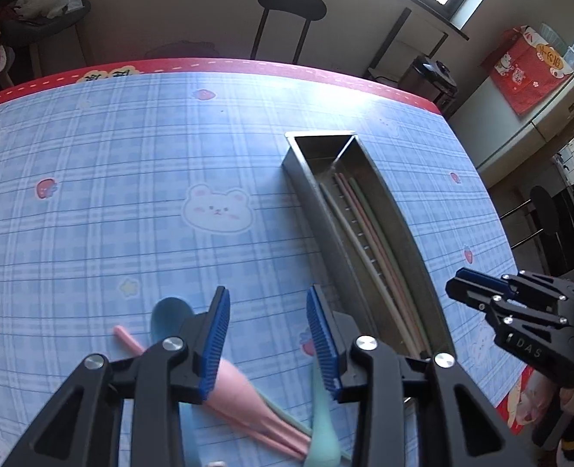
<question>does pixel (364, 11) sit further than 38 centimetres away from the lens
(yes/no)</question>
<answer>yes</answer>
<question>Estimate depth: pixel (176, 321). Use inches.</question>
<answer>7.0 inches</answer>
